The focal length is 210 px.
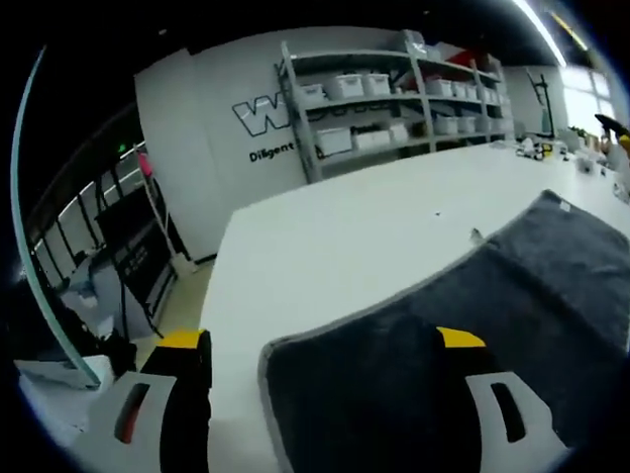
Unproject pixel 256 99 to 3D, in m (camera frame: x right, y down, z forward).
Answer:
(-0.666, -1.560, 2.026)

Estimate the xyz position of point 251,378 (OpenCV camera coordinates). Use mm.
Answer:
(-69, 152, 187)

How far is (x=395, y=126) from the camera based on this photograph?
2.230 m

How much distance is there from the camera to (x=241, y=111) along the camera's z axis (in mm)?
2022

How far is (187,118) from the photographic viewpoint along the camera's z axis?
175.3cm

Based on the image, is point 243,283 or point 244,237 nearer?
point 243,283

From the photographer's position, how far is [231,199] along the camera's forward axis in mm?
2302

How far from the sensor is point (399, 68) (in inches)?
85.24

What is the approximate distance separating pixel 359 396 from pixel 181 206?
2463mm

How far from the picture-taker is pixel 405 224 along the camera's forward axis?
396 mm

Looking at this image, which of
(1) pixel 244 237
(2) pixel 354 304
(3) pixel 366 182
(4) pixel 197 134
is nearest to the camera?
(2) pixel 354 304

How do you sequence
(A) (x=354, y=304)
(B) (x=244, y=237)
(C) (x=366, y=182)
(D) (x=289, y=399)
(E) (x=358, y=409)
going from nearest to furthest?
1. (E) (x=358, y=409)
2. (D) (x=289, y=399)
3. (A) (x=354, y=304)
4. (B) (x=244, y=237)
5. (C) (x=366, y=182)

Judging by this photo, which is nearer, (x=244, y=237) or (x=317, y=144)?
(x=244, y=237)

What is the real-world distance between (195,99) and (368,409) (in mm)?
2648

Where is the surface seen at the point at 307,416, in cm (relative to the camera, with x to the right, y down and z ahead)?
(-0.7, 15.3, 13.5)

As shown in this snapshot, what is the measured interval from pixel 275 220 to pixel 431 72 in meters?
3.549

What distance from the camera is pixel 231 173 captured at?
2218 mm

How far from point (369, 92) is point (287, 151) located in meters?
1.144

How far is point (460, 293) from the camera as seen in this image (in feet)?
0.675

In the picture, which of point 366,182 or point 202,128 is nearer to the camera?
point 366,182

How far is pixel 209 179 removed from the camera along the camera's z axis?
2.089 metres

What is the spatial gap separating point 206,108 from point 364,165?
2058mm

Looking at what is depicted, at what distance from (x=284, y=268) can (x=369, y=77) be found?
216.9cm
